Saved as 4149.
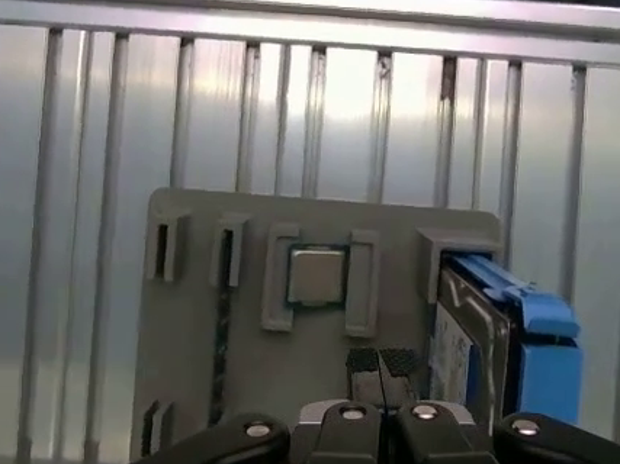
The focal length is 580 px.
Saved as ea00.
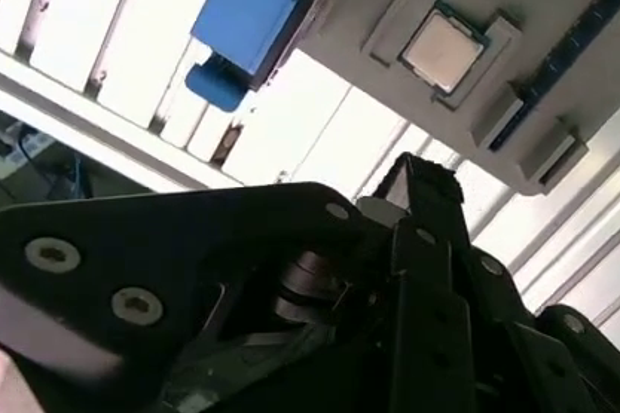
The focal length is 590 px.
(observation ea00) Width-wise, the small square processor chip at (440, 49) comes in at 3.3 centimetres.
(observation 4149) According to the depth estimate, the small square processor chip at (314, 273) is 32.9 centimetres from the camera.
